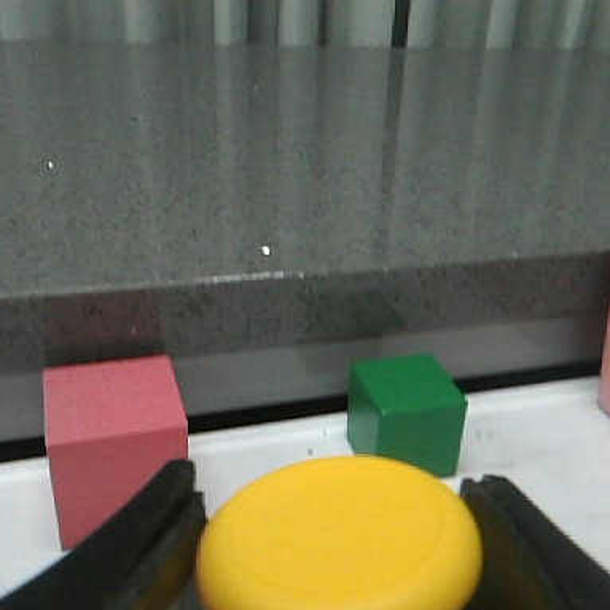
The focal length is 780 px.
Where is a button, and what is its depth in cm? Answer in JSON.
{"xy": [341, 558], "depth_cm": 9.9}
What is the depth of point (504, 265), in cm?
44.7
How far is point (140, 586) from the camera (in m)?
0.09
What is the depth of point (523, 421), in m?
0.47
